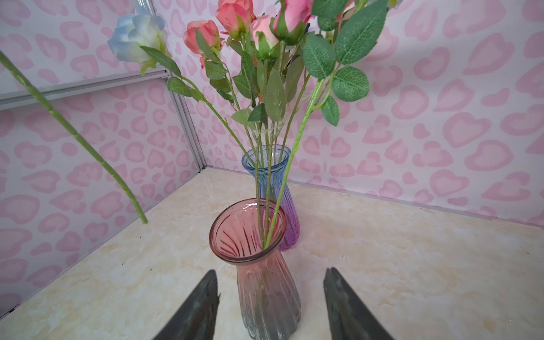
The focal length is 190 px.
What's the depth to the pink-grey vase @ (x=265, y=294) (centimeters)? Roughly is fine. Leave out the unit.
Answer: 26
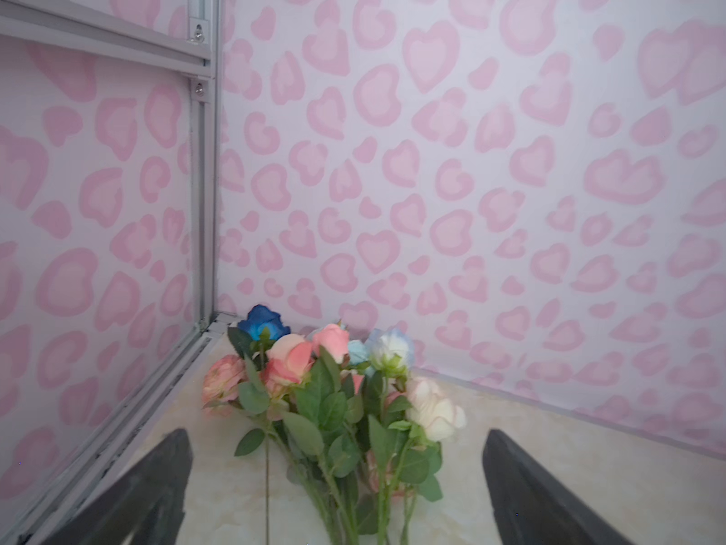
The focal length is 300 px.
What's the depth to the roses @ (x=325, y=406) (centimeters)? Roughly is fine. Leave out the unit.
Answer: 38
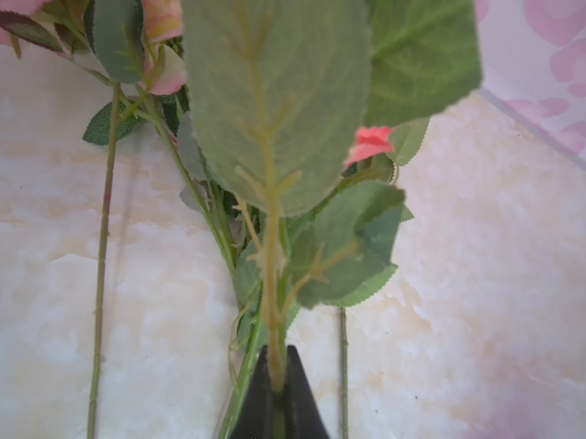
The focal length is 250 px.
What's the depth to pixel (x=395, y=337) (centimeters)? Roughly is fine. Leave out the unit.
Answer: 21
